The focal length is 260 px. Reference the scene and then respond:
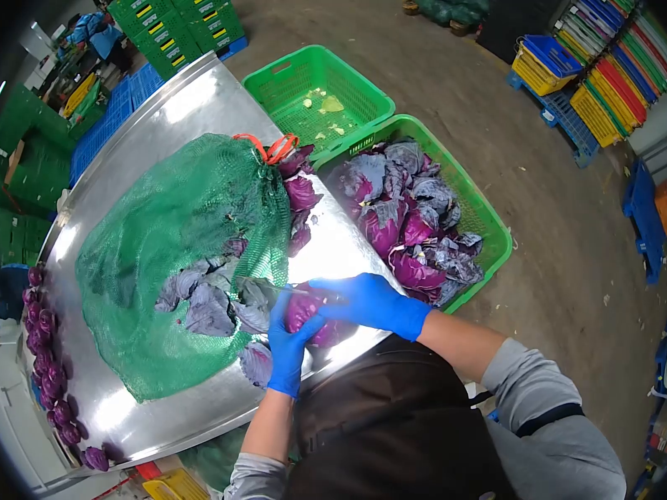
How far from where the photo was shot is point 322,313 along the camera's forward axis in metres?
0.391

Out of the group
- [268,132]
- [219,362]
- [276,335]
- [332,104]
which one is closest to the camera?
[276,335]

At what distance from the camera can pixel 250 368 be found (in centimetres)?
50.9

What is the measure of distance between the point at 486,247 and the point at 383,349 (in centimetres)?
69.9

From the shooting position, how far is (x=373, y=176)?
701mm

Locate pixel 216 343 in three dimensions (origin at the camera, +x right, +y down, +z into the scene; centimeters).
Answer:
(-26.5, 21.0, 51.1)

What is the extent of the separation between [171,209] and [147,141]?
15.79 inches

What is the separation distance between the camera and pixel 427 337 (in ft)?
1.047

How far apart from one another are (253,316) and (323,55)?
45.71 inches

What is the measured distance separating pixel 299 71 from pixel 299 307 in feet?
4.051

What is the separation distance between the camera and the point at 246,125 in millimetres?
633

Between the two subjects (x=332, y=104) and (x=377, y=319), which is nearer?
(x=377, y=319)

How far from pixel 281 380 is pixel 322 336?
3.95 inches

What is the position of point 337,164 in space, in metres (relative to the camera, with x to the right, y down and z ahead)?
(0.010, -0.275, 0.797)

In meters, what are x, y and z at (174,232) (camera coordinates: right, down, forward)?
(-0.407, -0.045, 0.565)

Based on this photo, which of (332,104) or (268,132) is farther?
(332,104)

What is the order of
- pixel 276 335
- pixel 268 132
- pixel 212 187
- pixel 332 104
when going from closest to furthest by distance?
pixel 276 335 < pixel 212 187 < pixel 268 132 < pixel 332 104

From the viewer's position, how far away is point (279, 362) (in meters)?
0.377

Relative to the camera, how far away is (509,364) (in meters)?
0.250

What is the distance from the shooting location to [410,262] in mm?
665

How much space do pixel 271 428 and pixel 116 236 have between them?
0.617m

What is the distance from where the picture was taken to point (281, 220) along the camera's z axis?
50.4 centimetres

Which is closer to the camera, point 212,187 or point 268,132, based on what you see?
point 212,187
